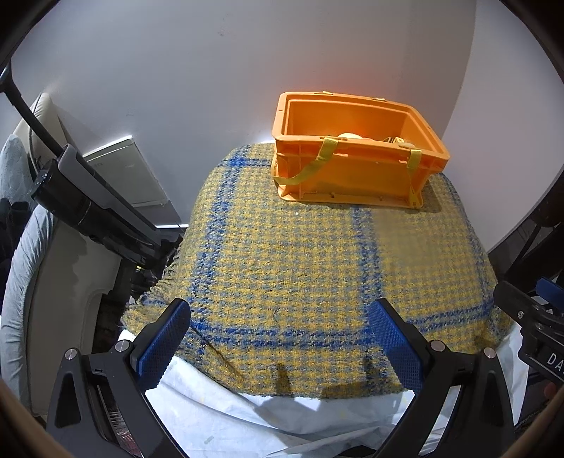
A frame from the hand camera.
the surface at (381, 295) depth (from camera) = 28.2 centimetres.
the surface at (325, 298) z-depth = 28.9 centimetres.
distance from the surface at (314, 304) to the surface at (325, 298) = 1.8 centimetres.
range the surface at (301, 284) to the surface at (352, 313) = 8.3 centimetres.
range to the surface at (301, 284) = 30.0 centimetres.
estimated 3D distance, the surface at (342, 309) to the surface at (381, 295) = 6.4 centimetres.
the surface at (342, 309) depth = 28.0 centimetres.
